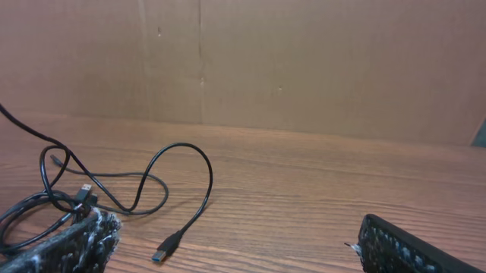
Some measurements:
Moving forward 30 cm along where it's aimed, does the hand stay short of the plug @ (168, 245)? Reply YES or NO. If it isn't there, say none. Answer: NO
